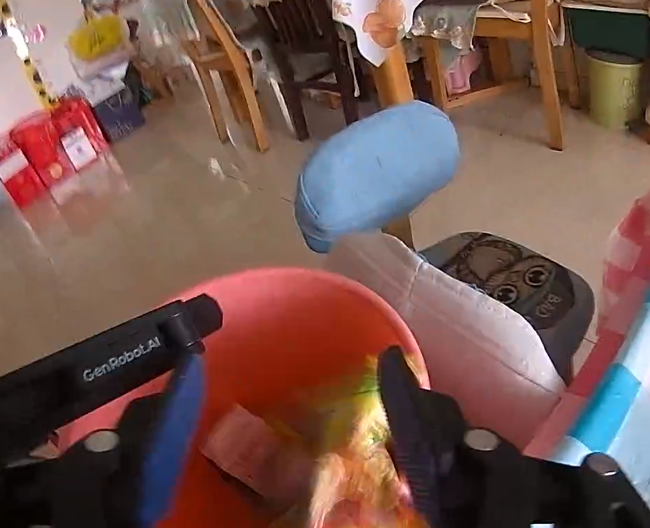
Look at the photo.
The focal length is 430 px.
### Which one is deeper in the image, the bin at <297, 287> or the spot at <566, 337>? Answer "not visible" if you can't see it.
the spot at <566, 337>

